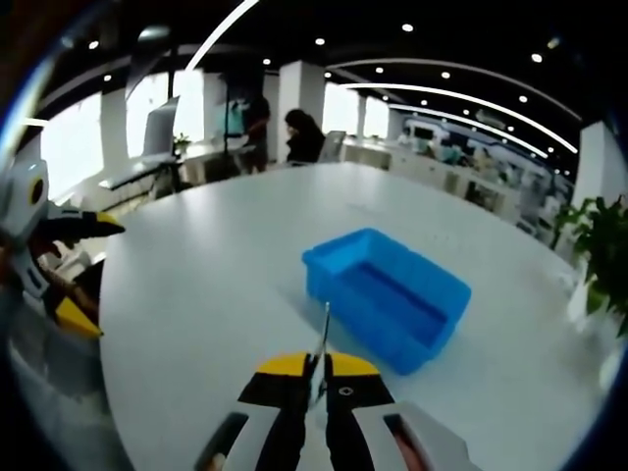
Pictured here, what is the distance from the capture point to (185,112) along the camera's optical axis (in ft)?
9.10

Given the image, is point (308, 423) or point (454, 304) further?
point (454, 304)

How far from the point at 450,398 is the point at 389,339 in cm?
10.0

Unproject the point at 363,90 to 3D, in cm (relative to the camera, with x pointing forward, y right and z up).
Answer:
(413.1, 121.2, 412.9)

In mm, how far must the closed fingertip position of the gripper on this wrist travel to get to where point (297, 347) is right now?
75

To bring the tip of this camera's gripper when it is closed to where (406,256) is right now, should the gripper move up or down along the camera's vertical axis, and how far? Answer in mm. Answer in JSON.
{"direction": "up", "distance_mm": 54}

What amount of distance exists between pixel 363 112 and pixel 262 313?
5.79m

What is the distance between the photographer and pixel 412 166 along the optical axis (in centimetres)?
215.9

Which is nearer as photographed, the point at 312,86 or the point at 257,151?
the point at 257,151

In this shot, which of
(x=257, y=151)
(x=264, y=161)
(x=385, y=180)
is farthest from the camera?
(x=264, y=161)

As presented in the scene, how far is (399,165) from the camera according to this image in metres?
2.28

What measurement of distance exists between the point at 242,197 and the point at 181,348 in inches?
17.31

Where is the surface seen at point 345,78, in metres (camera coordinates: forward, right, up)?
(3.580, 0.675, 3.963)

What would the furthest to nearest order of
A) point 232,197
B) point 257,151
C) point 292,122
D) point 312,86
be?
point 312,86 > point 257,151 > point 292,122 > point 232,197

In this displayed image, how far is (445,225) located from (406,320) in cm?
37.2

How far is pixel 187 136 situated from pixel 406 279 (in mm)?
3302

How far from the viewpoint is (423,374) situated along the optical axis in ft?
0.53

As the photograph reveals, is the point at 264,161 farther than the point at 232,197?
Yes

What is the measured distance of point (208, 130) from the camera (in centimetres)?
332.7

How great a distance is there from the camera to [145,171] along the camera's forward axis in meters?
0.47

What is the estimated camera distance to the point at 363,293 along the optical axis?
252 millimetres

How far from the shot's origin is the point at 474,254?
0.36 m

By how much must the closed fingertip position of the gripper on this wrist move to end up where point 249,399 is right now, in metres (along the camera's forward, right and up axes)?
(-0.068, -0.028, 0.009)

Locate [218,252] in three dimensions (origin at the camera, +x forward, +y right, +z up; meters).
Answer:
(0.313, -0.160, -0.004)

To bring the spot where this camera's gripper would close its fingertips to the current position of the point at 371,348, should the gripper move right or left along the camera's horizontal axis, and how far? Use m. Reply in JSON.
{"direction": "right", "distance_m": 0.051}

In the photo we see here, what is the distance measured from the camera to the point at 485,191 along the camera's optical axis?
3.06 meters

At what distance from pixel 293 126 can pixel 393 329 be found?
1.84 metres
